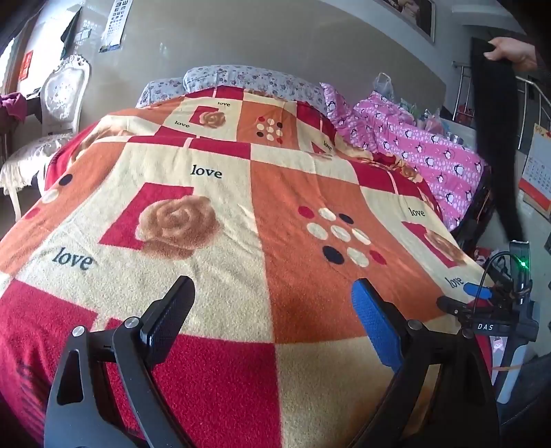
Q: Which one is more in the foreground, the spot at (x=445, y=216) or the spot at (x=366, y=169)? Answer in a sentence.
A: I'd say the spot at (x=366, y=169).
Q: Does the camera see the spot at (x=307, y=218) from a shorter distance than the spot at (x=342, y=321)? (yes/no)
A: No.
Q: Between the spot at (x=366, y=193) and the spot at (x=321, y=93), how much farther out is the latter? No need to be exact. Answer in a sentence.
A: That's about 57 cm.
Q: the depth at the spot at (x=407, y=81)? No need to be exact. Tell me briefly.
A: 129 cm from the camera.
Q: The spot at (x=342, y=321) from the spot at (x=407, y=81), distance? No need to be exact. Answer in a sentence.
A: My estimate is 213 cm.
